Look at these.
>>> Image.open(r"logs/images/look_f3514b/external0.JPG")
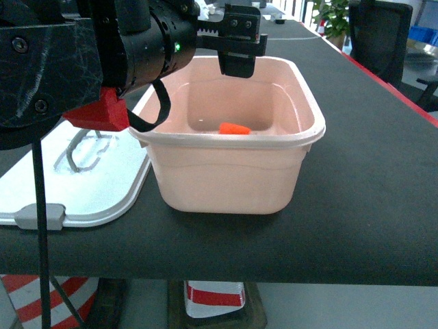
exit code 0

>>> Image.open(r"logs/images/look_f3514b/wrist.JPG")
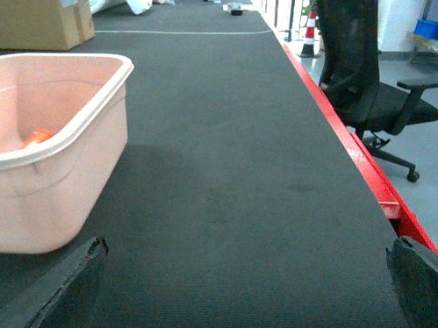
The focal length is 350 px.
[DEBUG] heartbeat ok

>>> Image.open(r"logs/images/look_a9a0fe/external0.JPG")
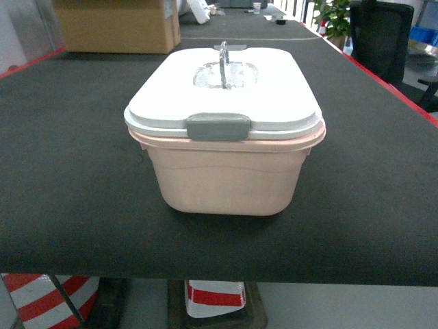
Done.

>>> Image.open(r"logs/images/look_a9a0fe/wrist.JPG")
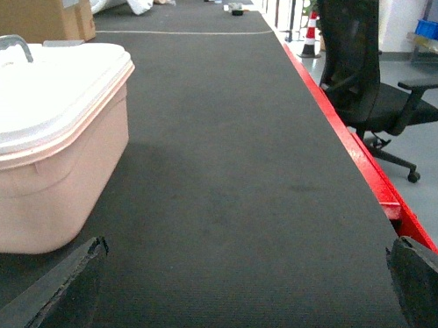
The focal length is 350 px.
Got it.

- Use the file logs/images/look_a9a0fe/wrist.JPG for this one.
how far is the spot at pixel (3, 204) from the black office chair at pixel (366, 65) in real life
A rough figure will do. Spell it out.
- one hundred fifty-seven centimetres
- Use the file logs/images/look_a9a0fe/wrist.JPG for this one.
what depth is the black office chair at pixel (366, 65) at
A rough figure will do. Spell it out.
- one hundred fifty-five centimetres
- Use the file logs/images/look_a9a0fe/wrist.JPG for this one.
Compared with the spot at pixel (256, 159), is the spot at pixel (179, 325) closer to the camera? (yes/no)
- yes
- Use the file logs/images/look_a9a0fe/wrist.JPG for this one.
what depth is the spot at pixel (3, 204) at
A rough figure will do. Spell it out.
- thirty-two centimetres
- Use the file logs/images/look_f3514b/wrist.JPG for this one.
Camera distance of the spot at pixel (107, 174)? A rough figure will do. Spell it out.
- forty-nine centimetres
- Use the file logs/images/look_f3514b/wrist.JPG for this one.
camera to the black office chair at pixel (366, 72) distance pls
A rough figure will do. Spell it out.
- one hundred fifty-eight centimetres
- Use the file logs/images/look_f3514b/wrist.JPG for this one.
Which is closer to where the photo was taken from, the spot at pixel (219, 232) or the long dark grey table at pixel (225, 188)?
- the spot at pixel (219, 232)
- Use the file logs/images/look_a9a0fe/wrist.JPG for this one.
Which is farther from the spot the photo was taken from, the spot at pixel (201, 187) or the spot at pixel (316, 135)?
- the spot at pixel (316, 135)
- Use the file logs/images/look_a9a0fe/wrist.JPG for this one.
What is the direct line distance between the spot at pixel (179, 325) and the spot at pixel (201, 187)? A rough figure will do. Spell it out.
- twenty-one centimetres
